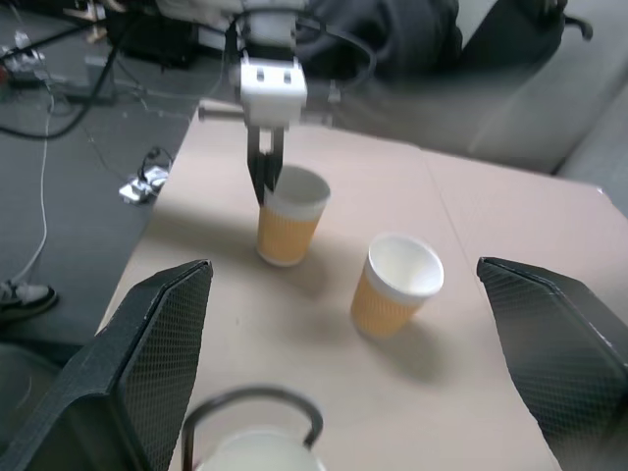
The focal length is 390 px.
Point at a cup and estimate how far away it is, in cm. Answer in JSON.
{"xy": [402, 274], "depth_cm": 35.2}
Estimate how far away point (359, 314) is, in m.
0.369
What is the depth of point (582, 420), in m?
0.066
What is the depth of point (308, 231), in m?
0.385
